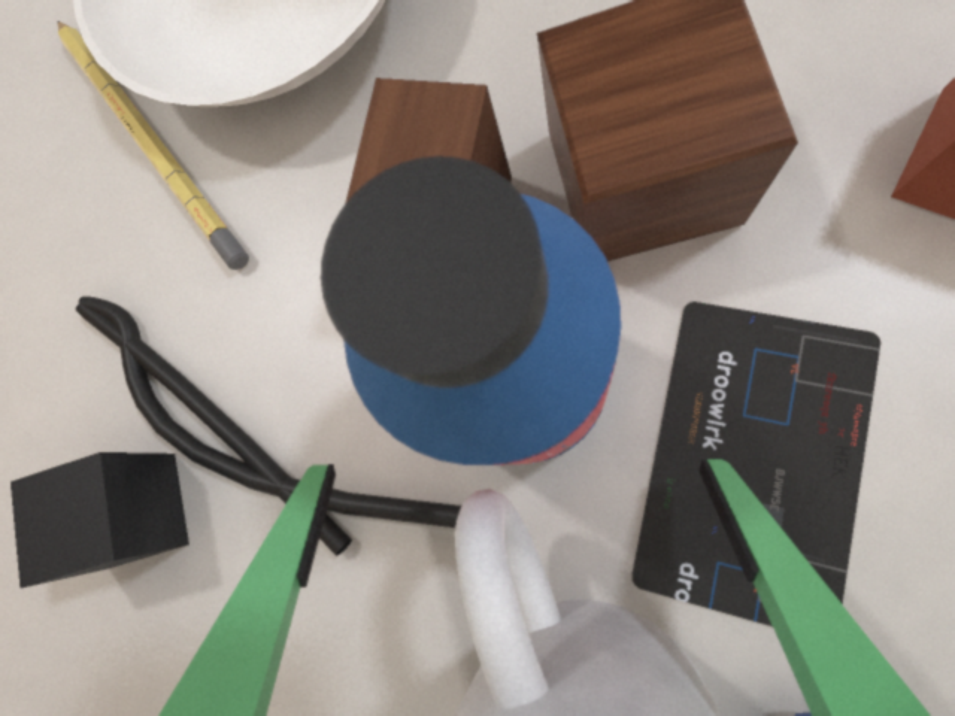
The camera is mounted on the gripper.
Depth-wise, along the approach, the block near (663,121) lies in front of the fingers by 38 millimetres.
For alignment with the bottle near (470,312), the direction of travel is left.
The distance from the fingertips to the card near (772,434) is 76 millimetres.
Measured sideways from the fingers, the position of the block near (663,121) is 34 millimetres to the right.
